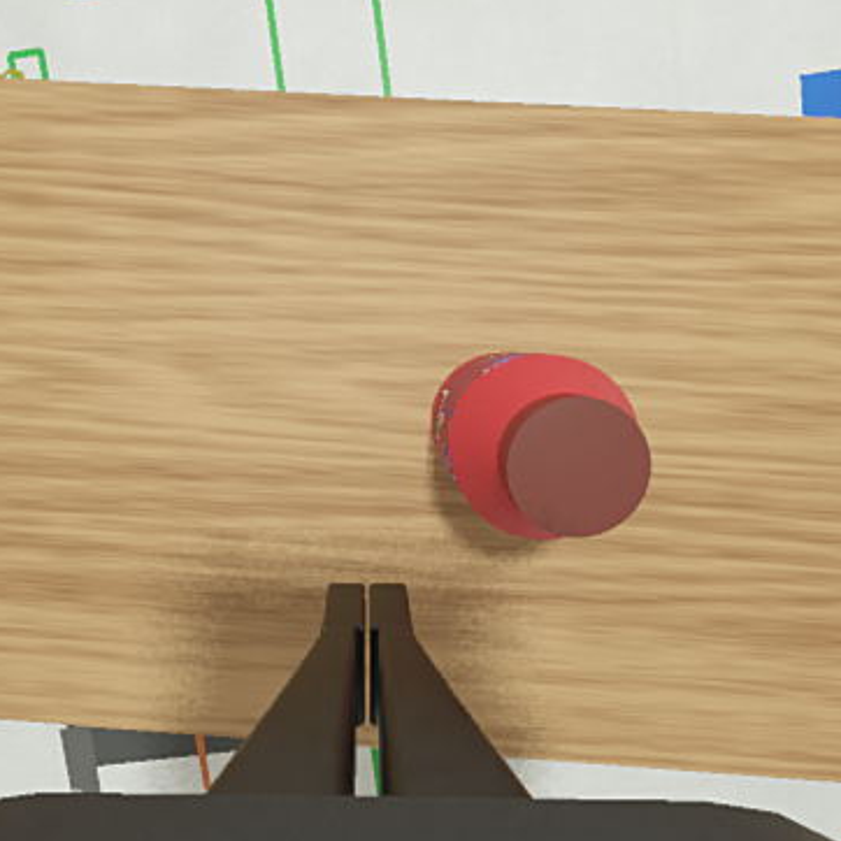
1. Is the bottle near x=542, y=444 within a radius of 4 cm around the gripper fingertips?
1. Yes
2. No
2.
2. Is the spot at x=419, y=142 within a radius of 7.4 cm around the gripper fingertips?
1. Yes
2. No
2.
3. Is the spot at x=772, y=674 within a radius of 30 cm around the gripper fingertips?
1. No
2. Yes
2.
